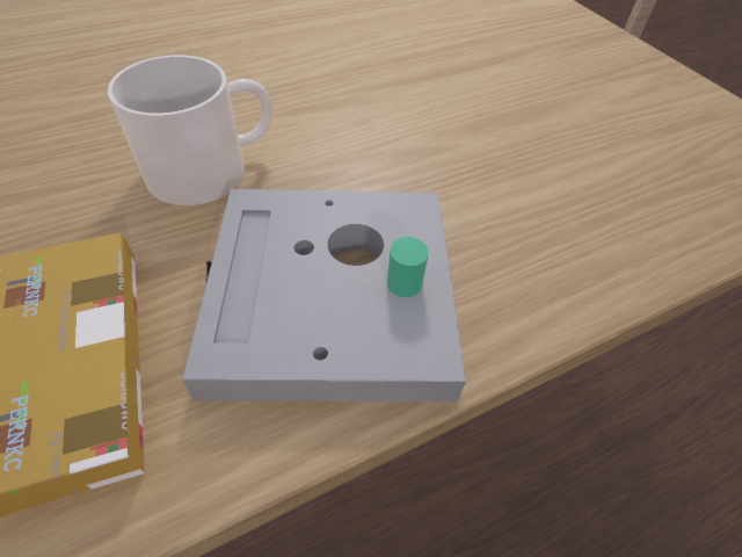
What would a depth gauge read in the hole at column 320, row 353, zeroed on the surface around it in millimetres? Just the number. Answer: 12
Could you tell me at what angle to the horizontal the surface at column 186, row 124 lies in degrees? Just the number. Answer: 90
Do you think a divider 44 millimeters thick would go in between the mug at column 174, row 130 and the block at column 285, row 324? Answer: no
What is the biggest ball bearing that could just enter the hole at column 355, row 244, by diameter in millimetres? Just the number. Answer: 43
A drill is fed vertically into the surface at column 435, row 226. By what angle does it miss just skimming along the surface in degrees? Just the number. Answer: 90
